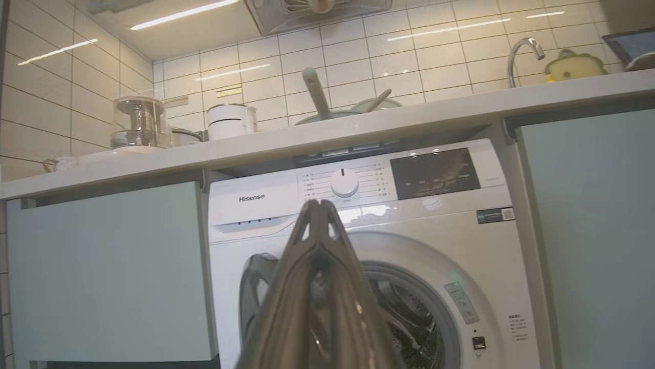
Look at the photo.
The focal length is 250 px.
Measured from the camera, the closer of the spot at [284, 103] and the spot at [536, 343] is the spot at [536, 343].
Measured from the camera, the closer of the spot at [259, 47] and the counter at pixel [358, 128] is the counter at pixel [358, 128].
Measured from the camera, the closer of the spot at [187, 87] and the spot at [582, 128] is the spot at [582, 128].
A string stretched from the spot at [259, 47] to the counter at pixel [358, 128] would measure 96.8 cm.
